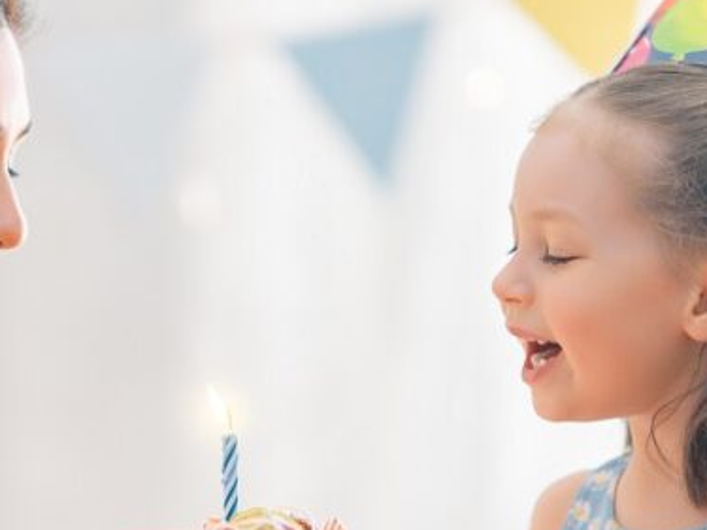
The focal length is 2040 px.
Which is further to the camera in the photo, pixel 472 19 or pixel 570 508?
pixel 472 19

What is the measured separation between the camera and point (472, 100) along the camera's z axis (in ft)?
10.2

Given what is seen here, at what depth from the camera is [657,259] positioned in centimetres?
161

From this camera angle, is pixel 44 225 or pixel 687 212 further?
pixel 44 225

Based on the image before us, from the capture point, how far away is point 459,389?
10.1 feet

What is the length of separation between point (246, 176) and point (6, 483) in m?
0.62

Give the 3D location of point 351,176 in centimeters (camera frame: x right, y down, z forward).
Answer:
(0, -13, 314)

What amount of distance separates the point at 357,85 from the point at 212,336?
0.46m

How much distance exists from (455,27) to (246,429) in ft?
2.25

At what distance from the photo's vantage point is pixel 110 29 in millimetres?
3196

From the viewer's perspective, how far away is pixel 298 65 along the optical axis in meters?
3.09

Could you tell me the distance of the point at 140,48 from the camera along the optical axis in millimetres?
3102

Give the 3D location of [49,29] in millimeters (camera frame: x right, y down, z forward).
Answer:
(-467, -363, 3140)

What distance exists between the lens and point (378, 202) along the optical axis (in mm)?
3117

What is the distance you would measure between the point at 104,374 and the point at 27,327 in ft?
0.48

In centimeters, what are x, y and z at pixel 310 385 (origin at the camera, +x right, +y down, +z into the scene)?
(-7, 18, 312)

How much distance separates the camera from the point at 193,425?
126 inches

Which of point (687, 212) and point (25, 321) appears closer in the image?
point (687, 212)

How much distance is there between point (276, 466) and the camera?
3117 mm

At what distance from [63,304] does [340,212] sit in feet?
1.56

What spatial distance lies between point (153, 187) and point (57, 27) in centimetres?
29
